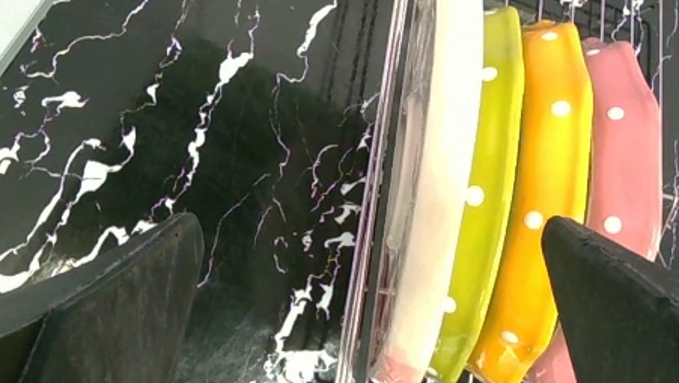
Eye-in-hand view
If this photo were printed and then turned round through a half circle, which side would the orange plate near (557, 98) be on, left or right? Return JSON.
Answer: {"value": "left"}
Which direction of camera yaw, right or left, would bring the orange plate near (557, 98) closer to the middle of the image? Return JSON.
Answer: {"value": "right"}
